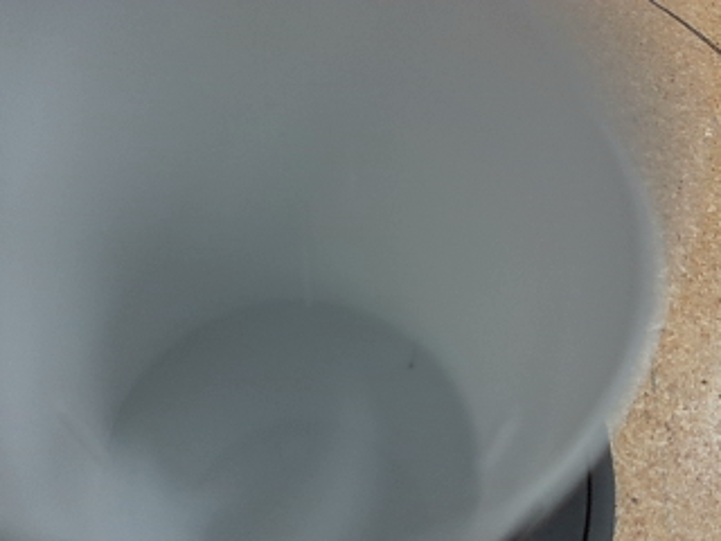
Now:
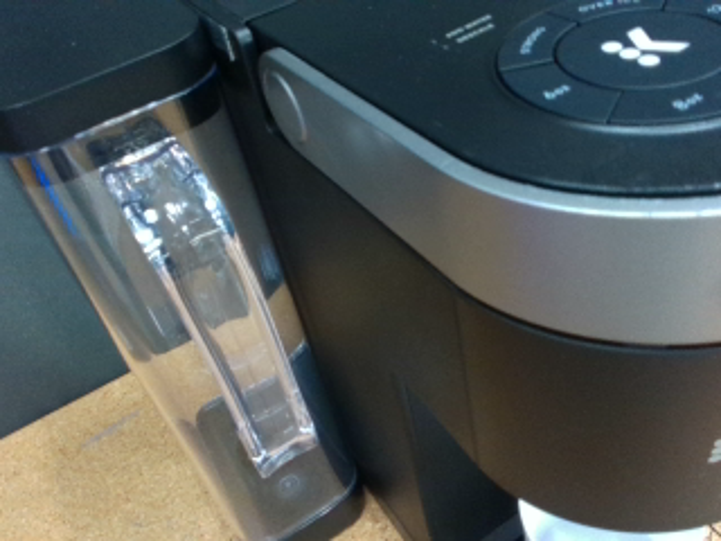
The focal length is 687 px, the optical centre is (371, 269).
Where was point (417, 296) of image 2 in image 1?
out of view
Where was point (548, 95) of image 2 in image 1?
out of view
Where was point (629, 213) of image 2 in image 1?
out of view
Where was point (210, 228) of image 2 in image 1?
out of view
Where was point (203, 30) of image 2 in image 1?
out of view
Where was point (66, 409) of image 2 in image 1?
out of view
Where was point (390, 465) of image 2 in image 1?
out of view
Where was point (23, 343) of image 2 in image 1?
out of view
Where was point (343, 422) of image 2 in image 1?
out of view
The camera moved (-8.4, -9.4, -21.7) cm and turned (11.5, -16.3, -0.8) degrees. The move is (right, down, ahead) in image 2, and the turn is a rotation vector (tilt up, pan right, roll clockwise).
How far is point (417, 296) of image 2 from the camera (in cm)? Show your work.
In image 1: out of view, so can't triangulate
Estimated depth ≈ 18.7 cm
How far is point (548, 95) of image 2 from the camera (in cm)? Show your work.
In image 1: out of view, so can't triangulate
Estimated depth ≈ 14.8 cm
